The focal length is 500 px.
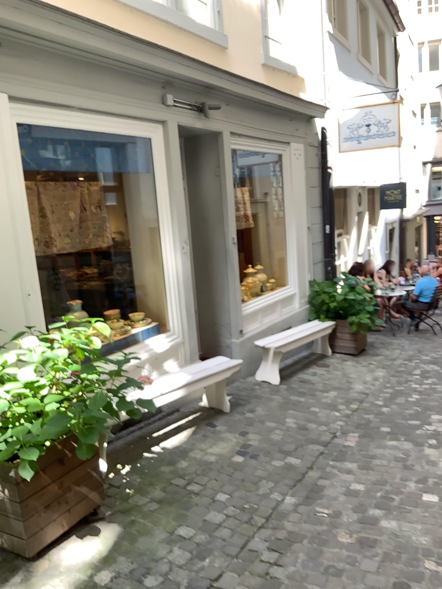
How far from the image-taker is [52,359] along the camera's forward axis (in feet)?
7.94

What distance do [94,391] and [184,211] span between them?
2.62 meters

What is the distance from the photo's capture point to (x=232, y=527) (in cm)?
271

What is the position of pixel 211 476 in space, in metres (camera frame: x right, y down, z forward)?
(-0.07, 1.23, 3.31)

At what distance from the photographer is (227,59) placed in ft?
16.0

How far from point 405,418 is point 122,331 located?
8.49 feet

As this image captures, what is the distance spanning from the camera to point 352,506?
290cm

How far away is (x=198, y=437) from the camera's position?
3943 mm

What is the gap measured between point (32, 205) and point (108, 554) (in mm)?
2509

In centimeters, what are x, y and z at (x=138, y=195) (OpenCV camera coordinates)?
(-79, -91, 465)

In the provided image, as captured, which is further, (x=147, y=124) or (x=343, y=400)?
(x=343, y=400)

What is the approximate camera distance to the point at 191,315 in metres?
4.78

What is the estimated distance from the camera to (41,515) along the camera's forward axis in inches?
95.2

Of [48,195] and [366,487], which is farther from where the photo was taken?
[48,195]

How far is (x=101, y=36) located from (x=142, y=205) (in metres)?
1.53

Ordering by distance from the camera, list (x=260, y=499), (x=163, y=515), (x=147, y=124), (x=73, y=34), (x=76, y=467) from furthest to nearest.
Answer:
(x=147, y=124) → (x=73, y=34) → (x=260, y=499) → (x=163, y=515) → (x=76, y=467)

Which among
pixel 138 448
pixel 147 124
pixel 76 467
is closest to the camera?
pixel 76 467

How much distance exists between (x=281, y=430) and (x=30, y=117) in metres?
3.02

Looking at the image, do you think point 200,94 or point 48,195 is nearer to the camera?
point 48,195

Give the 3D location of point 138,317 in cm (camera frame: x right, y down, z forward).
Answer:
(-81, 24, 478)

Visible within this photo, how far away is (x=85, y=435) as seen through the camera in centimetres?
220

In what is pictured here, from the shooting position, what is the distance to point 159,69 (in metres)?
4.03

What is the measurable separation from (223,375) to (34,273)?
5.89ft
